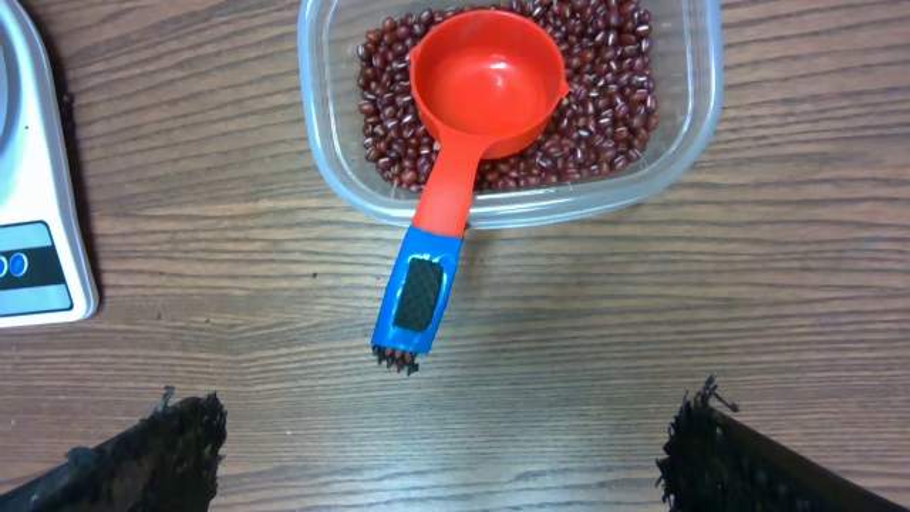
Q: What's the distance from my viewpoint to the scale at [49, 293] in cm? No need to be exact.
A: 28cm
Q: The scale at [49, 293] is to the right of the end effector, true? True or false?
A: False
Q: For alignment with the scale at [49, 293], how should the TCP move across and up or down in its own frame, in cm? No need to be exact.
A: Left by 24cm, then down by 7cm
